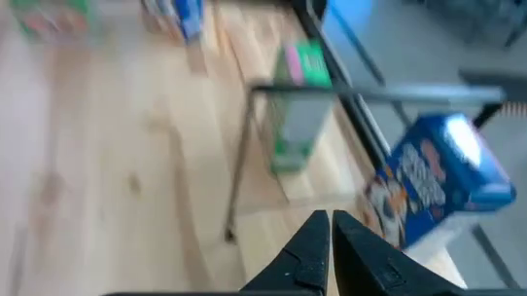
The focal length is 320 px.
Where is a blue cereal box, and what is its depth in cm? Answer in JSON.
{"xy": [440, 181], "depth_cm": 20.9}
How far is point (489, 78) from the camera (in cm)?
270.4
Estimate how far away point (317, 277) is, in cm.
6.4
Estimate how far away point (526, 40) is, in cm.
345.2
